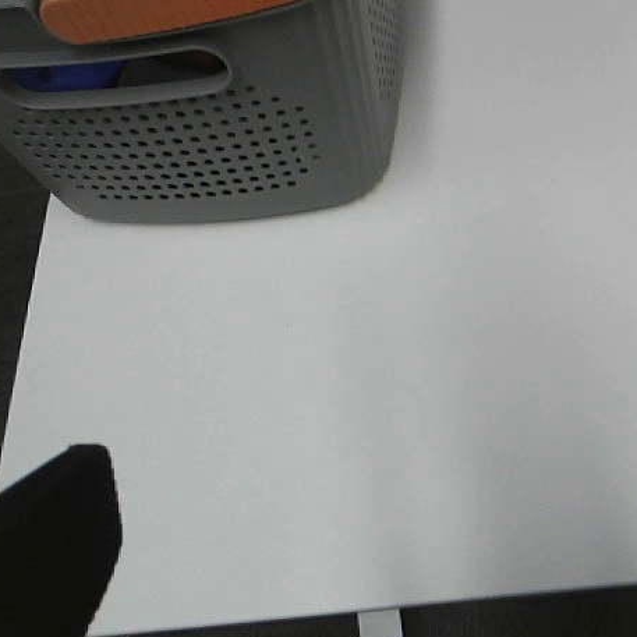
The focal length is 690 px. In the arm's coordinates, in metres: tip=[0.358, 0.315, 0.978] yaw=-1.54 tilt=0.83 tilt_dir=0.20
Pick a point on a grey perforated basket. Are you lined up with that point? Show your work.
Grey perforated basket: at (282, 133)
Going straight down, the gripper lands at: (456, 585)
Gap right in the picture ≈ -0.084 m
Gap up in the picture ≈ 0.231 m
Picture right, in the arm's axes = (cos(yaw), sin(yaw)) = (cos(-1.54), sin(-1.54)) = (0.031, -1.000)
Picture up, in the arm's axes = (-sin(yaw), cos(yaw)) = (1.000, 0.031)
Move = gap right * picture right + gap up * picture up = -0.084 * (0.031, -1.000) + 0.231 * (1.000, 0.031) = (0.228, 0.091) m
Goal = tip + move = (0.358, 0.315) + (0.228, 0.091) = (0.586, 0.406) m
Length of the move = sqrt(0.228^2 + 0.091^2) = 0.245 m
Lined up (within 0.02 m)? 0.245 >= 0.02, so no
